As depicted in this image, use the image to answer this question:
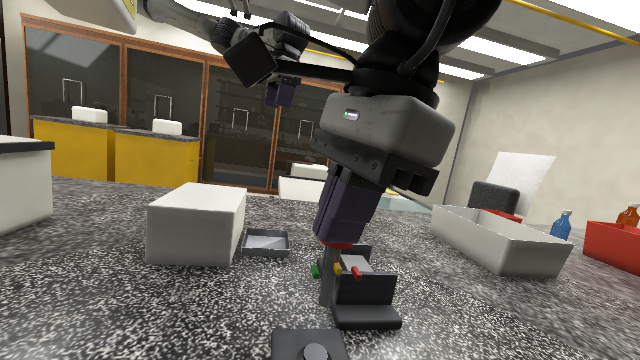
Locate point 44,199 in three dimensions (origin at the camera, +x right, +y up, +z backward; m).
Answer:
(-0.723, -0.051, -0.608)

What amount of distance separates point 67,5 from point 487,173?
6.71 metres

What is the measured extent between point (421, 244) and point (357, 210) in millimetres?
820

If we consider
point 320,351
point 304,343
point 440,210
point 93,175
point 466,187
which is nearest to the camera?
point 320,351

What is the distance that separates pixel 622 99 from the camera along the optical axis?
345.8 cm

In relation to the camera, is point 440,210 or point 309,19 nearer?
point 440,210

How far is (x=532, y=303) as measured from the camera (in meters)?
0.60

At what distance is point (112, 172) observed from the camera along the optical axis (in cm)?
370.1

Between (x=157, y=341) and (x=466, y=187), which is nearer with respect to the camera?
(x=157, y=341)

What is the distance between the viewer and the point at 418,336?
0.43m

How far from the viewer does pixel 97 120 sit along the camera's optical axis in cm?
348.9

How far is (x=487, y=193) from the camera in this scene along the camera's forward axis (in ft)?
7.27

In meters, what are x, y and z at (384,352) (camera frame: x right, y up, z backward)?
(0.108, -0.288, -0.386)

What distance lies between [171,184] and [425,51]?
405.6 centimetres

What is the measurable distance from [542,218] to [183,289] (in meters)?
5.83

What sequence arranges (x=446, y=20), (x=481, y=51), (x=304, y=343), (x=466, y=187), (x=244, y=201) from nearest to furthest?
(x=446, y=20)
(x=304, y=343)
(x=244, y=201)
(x=481, y=51)
(x=466, y=187)

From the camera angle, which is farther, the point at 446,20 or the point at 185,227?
the point at 185,227

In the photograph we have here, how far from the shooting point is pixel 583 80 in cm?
393.1

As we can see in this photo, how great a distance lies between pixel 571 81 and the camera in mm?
4092

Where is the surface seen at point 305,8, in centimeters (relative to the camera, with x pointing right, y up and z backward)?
(-24.1, 285.6, -385.4)

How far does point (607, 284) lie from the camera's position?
78.8 cm

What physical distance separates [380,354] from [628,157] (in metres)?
5.28

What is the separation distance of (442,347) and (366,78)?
490mm
